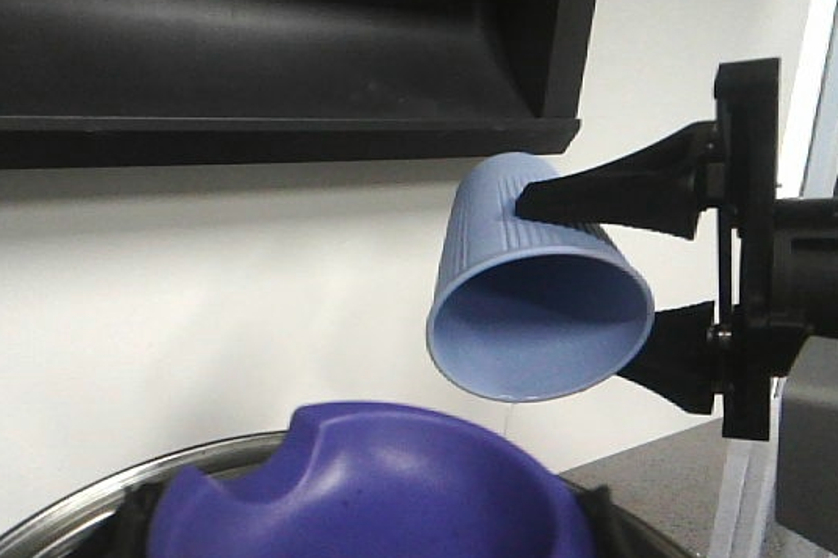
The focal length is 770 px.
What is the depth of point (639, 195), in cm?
27.7
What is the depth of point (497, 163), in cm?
36.8
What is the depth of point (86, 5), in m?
0.36
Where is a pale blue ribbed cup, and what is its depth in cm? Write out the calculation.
Location: (544, 311)
Opposite edges: (451, 215), (591, 384)
Apparent size = √((591 − 451)² + (384 − 215)²) = 219 px
Physical size ≈ 9.5 cm
Distance = focal length × physical size / apparent size = 770 × 9.5 / 219 = 33.4 cm
